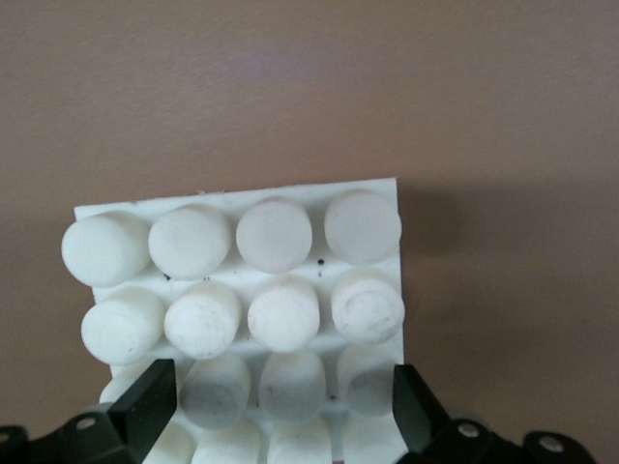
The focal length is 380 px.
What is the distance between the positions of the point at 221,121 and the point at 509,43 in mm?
114

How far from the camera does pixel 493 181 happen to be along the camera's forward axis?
0.151 meters

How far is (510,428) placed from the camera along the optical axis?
0.560 ft

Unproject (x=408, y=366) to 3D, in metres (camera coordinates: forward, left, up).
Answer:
(0.139, -0.036, -0.050)

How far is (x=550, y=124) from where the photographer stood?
0.147 meters

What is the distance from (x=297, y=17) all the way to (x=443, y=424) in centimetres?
14.5

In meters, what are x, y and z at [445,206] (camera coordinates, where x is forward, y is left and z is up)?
(0.153, -0.054, 0.011)

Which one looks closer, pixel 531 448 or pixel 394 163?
pixel 531 448

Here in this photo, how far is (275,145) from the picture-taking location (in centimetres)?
14.8

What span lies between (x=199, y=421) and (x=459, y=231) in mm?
129

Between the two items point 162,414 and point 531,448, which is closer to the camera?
point 531,448

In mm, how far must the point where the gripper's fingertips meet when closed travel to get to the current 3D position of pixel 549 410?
123

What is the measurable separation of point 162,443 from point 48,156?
12.3 cm

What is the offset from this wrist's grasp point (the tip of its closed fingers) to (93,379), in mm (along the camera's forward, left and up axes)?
(4, 88, -6)

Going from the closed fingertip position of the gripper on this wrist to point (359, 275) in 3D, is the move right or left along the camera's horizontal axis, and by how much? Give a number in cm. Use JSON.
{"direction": "right", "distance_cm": 2.8}

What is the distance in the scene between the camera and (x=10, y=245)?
0.509 feet

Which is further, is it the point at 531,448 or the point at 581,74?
the point at 581,74

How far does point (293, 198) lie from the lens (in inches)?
5.67

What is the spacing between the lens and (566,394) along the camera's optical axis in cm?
16.9

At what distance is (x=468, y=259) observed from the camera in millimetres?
157

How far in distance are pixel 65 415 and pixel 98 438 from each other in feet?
0.321

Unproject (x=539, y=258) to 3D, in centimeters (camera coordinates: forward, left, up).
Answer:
(15.7, -9.6, -1.1)

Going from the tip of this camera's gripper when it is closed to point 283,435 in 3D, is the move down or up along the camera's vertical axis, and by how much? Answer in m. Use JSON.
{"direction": "down", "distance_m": 0.021}

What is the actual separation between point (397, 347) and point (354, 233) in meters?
0.055

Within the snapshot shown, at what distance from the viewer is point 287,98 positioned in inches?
5.70
